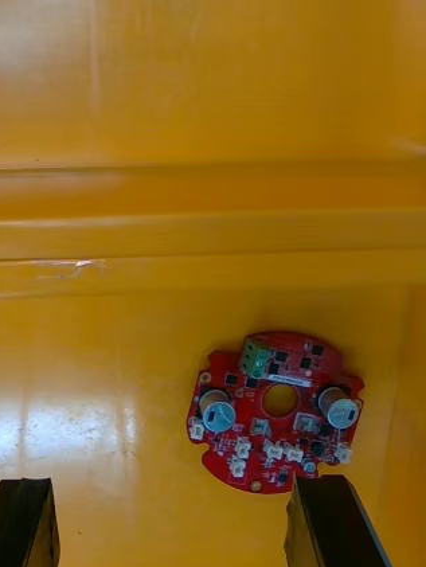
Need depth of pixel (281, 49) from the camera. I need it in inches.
8.8
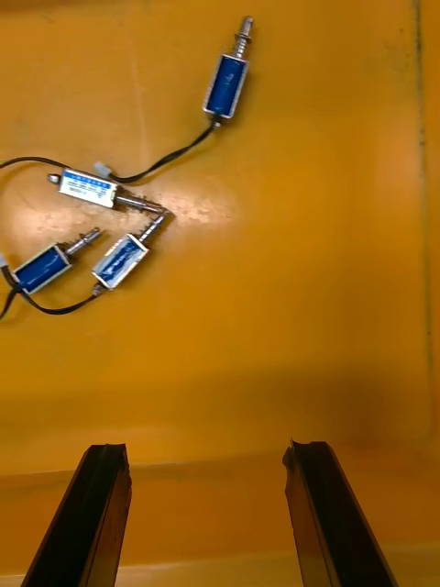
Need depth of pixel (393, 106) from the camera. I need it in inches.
7.6
